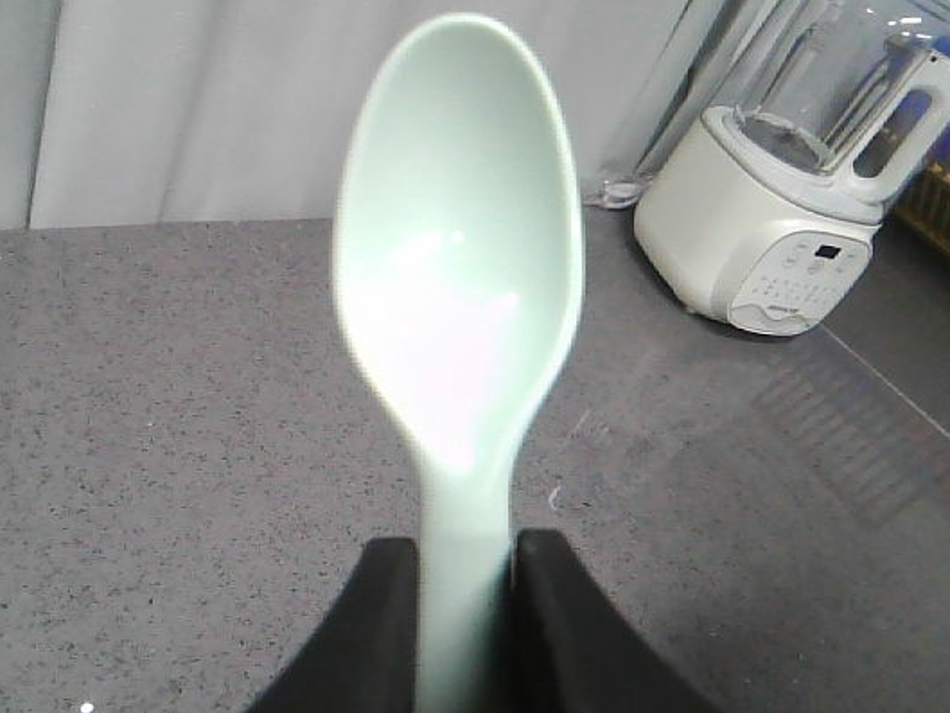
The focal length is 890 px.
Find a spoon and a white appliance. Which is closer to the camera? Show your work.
Spoon: at (457, 237), depth ~ 15.7 cm
White appliance: at (764, 207), depth ~ 86.9 cm
Depths: 15.7 < 86.9
Answer: spoon
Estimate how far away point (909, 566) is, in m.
0.788
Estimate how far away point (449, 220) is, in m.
0.158
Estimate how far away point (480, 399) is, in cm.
13.9
